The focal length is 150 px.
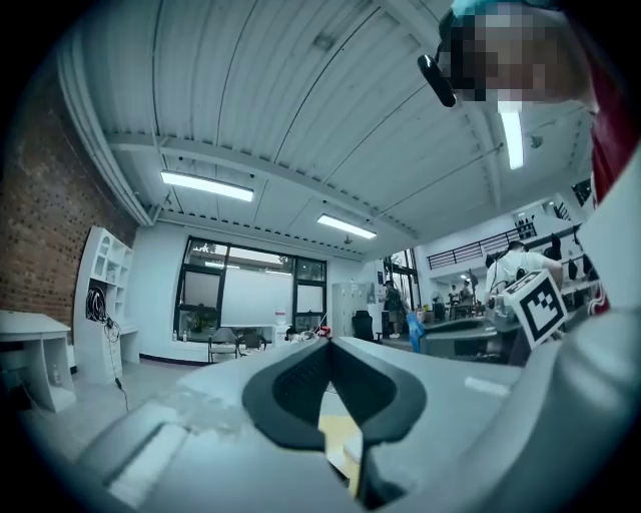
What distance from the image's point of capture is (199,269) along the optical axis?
2665 mm

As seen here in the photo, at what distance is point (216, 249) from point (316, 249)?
241.0 cm

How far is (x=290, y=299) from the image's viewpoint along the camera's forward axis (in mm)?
3581

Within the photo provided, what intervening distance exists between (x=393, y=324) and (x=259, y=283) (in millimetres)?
3531

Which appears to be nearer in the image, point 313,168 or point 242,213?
point 313,168

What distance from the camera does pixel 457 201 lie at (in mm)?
2068

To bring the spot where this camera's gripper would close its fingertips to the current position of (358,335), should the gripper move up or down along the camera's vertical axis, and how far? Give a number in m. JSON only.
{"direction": "down", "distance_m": 1.677}

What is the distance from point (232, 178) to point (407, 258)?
6952 mm

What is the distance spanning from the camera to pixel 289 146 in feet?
4.680

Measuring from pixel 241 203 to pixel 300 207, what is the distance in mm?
1036

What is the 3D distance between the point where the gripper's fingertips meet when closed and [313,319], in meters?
3.937

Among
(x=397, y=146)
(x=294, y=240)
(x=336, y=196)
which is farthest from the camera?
(x=294, y=240)

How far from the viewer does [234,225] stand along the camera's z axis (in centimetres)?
295.1

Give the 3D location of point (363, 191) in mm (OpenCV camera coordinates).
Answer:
(593, -1011, 2116)

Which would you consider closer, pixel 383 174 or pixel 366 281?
pixel 383 174

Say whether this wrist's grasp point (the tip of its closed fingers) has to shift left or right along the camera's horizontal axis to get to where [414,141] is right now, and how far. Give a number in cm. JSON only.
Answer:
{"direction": "right", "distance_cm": 98.4}

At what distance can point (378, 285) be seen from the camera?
4810mm

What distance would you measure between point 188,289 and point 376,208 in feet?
13.142

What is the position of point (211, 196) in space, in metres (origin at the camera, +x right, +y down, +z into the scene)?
(-1.866, -1.042, 2.080)

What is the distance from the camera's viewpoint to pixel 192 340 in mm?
2234

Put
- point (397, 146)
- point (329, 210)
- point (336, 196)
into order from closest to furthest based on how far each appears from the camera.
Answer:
1. point (397, 146)
2. point (336, 196)
3. point (329, 210)

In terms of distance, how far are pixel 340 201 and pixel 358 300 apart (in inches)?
101.50

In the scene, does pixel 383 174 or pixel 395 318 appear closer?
pixel 383 174

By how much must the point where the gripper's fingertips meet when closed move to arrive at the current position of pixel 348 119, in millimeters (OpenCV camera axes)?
(227, -1392, 1022)

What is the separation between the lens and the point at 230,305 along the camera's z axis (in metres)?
2.838

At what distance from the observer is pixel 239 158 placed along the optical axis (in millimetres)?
1391

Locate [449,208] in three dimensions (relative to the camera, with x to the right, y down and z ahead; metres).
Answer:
(2.367, -0.948, 2.283)
